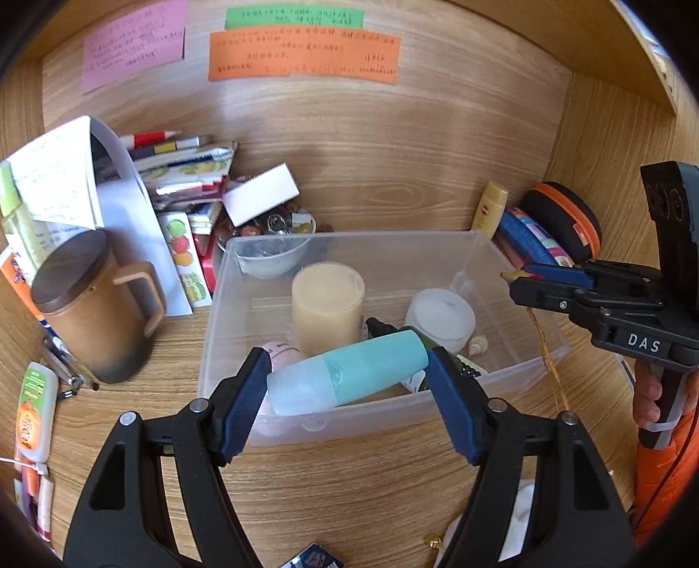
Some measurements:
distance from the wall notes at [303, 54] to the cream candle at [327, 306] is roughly 25.8cm
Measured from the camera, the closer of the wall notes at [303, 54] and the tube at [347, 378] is the tube.
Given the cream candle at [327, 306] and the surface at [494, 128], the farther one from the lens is the surface at [494, 128].
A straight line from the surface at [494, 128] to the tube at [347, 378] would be 39.2cm long.
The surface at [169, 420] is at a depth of 6.3cm.
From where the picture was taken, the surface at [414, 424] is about 18.6cm away.
